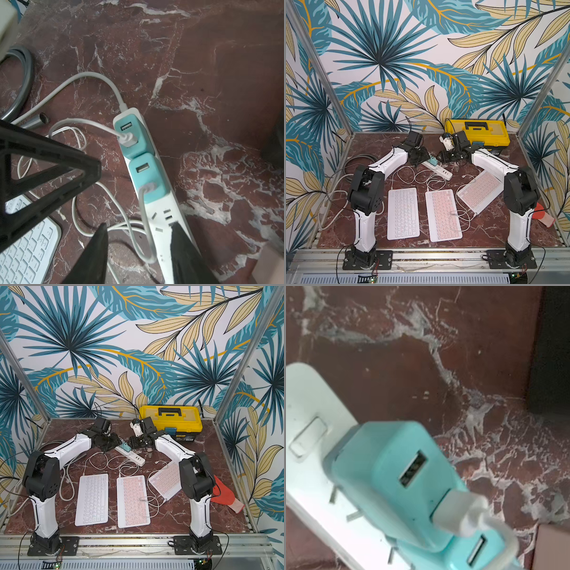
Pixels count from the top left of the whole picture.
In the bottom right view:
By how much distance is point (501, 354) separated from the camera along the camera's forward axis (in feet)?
0.764

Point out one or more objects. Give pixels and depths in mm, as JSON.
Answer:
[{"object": "pink adapter", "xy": [568, 564], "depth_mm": 235}]

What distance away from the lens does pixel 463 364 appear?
216 millimetres

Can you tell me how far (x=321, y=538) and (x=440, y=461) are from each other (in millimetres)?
75

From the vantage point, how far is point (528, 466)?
0.253 meters

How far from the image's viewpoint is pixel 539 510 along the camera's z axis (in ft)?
0.863

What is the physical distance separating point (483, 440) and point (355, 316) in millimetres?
107

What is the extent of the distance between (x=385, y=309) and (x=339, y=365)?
0.038m

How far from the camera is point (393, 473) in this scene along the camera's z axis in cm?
11.0

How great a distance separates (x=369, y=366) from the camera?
181 mm

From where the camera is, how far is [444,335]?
20.7 cm

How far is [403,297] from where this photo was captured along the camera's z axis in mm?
191

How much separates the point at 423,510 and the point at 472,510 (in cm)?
1.7

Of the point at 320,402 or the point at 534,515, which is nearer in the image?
the point at 320,402

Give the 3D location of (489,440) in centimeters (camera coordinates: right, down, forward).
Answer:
(3.9, 0.8, 23.1)

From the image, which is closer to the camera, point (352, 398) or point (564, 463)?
point (352, 398)

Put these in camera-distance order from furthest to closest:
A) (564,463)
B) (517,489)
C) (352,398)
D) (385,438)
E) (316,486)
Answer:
(564,463) > (517,489) > (352,398) > (316,486) > (385,438)

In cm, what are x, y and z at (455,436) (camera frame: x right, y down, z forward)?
(1.6, 0.5, 21.5)
